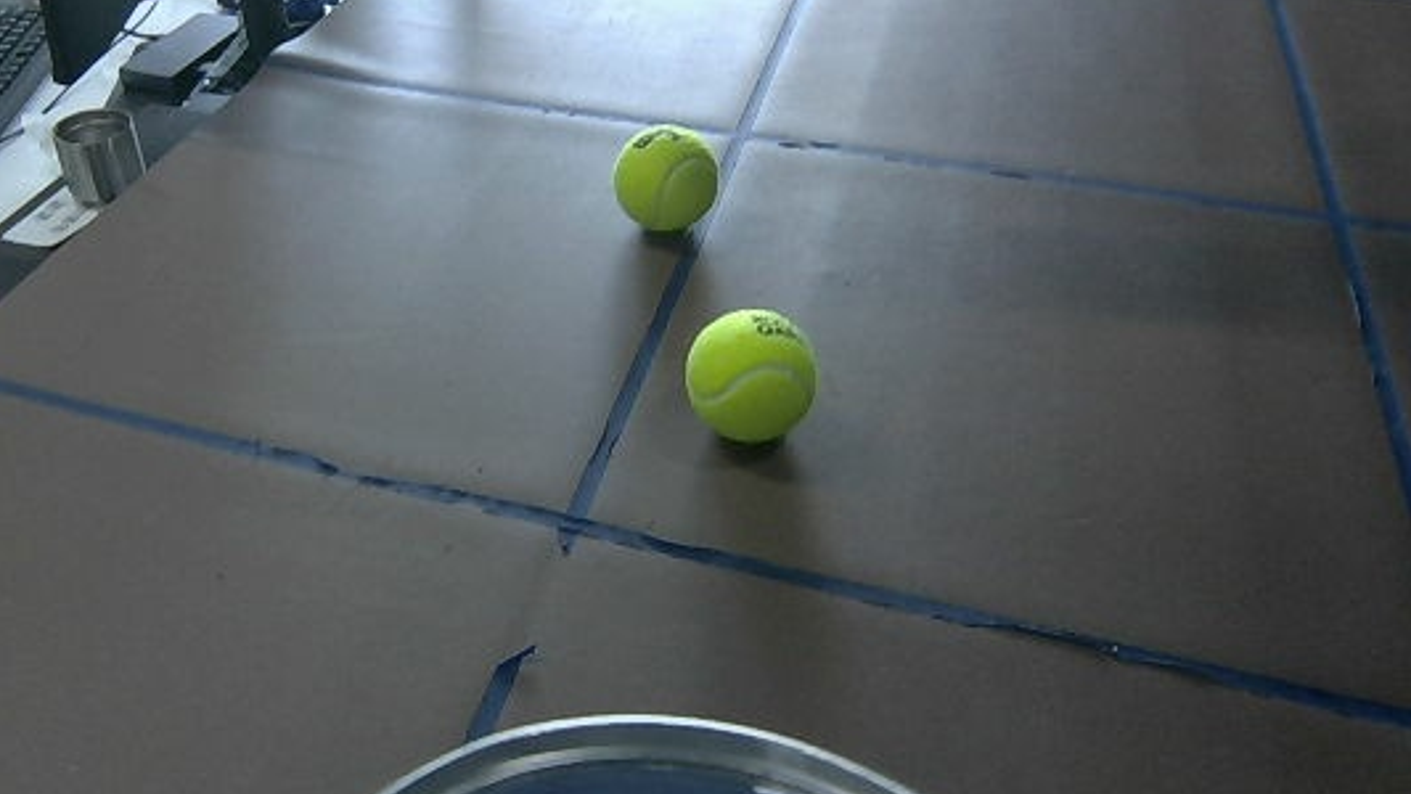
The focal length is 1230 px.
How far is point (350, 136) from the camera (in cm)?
92.5
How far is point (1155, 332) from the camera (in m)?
0.716
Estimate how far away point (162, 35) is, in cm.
126.1
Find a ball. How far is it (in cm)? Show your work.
Pixel: (753, 358)
Edges: (750, 310), (750, 443)
Span in pixels = 443 - 310 = 133 px
True span: about 6.8 cm
Depth = focal length * true span / span in pixels = 1230 * 6.8 / 133 = 62.9 cm
